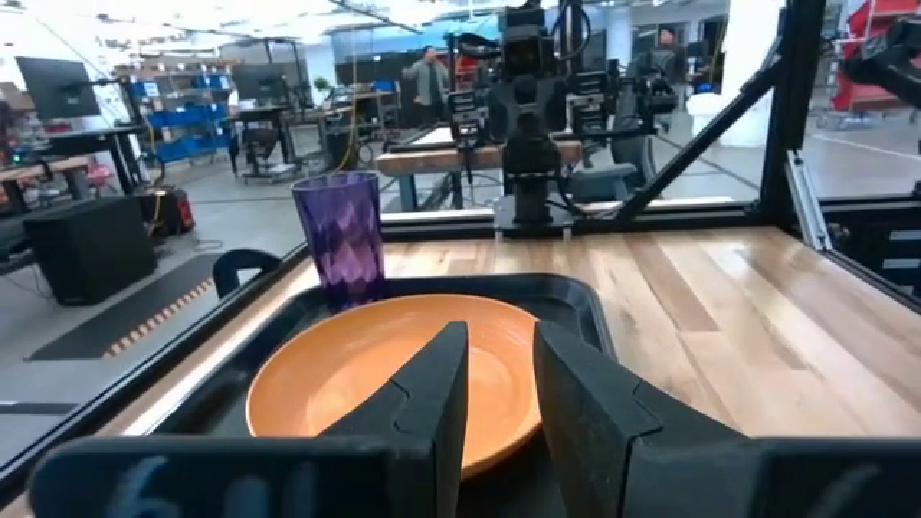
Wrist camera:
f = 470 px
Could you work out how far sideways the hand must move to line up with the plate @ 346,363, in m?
Left 0.12 metres.
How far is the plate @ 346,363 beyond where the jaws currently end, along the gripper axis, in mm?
284 millimetres.
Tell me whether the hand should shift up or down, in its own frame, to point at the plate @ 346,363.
Down.
